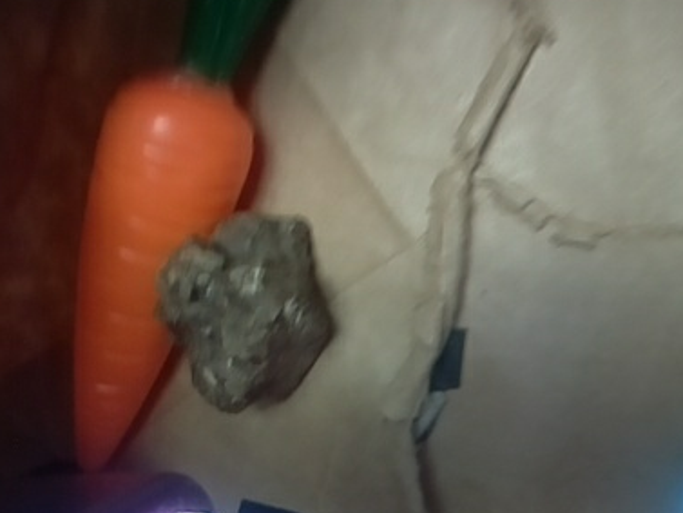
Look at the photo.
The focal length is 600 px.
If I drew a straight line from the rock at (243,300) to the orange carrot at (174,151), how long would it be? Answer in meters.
I'd say 0.033 m.
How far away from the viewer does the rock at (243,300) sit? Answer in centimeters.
Around 11.5 cm.
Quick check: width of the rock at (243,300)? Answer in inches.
roughly 1.2 in
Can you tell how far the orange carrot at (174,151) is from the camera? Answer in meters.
The depth is 0.116 m.
